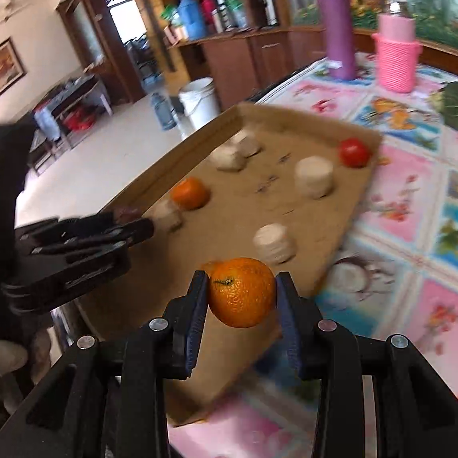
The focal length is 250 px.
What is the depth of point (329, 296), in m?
0.17
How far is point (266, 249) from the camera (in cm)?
17.9
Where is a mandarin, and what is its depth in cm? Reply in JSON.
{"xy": [242, 292], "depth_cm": 10.5}
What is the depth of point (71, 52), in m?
3.15
